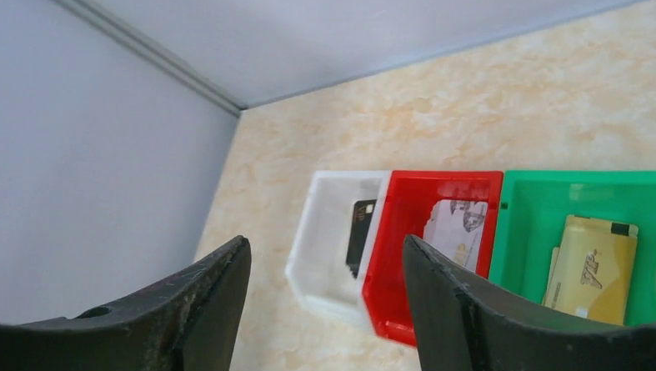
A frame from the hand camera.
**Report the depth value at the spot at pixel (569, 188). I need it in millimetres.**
300 mm.

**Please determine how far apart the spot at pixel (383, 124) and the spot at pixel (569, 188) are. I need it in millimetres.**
294 mm.

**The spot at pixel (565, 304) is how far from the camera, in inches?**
12.3 in.

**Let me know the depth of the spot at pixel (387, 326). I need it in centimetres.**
37.7 cm.

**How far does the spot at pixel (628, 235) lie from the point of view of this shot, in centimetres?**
30.6 cm.

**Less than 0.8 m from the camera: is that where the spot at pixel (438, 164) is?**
Yes.

